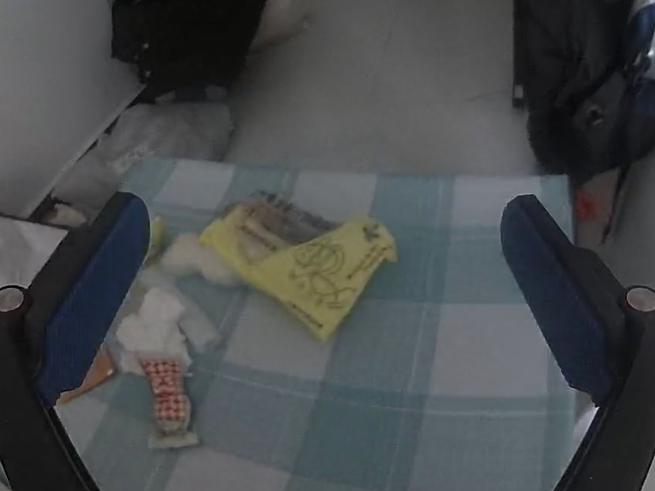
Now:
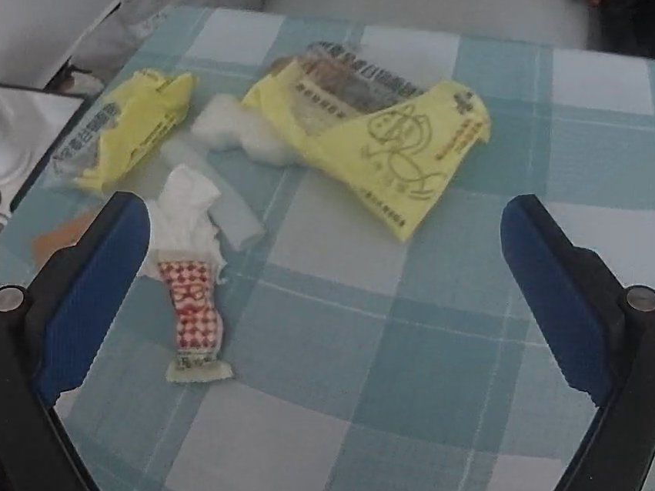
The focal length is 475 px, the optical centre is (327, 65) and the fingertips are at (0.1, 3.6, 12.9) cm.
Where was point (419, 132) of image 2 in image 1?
[335, 258]
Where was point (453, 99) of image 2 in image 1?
[362, 231]
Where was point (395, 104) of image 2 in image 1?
[315, 237]
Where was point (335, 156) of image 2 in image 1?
[270, 279]
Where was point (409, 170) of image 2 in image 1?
[326, 287]
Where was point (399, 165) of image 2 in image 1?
[318, 283]
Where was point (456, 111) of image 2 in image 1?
[365, 240]
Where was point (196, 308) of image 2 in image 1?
[170, 392]
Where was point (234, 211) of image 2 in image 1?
[197, 322]
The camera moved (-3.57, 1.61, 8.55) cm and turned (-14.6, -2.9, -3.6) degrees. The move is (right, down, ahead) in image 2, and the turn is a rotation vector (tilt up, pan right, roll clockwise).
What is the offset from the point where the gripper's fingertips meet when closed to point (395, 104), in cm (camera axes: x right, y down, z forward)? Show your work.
Match in image 1: (315, 237)
Lens distortion: small
With the camera's turn undone = (315, 237) rotated by (14.6, 2.9, 3.6) degrees = (333, 109)
Shift in x = 333 - 395 = -62 px
Pixels from centre = 333 - 327 = 6 px
Depth = (focal length * move right - pixels from centre * move ahead) / shift = (475 * (-3.57) - 6 * 8.55) / (-62) = (-1695.75 - 51.3) / (-62) = -1747.05 / (-62) = 28.2 cm
Right of the camera = (x - centre x) * depth / focal length = (395 - 327) * 28.2 / 475 = 4.0 cm
Down from the camera = (y - centre y) * depth / focal length = (104 - 65) * 28.2 / 475 = 2.3 cm
Offset = (right, down, depth) - fingertips = (4.0, 2.3, 28.2) - (0.1, 3.6, 12.9) = (3.9, -1.3, 15.3) cm
Between the fingers? no
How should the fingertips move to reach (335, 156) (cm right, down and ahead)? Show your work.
Match in image 1: (270, 279)
Lens distortion: too large to triangulate
Depth by eye: about 25.5 cm
Right of the camera = (x - centre x) * depth / focal length = (335 - 327) * 25.5 / 475 = 0.4 cm
Down from the camera = (y - centre y) * depth / focal length = (156 - 65) * 25.5 / 475 = 4.9 cm
Offset = (right, down, depth) - fingertips = (0.4, 4.9, 25.5) - (0.1, 3.6, 12.9) = (0.3, 1.3, 12.6) cm
Between the fingers? no
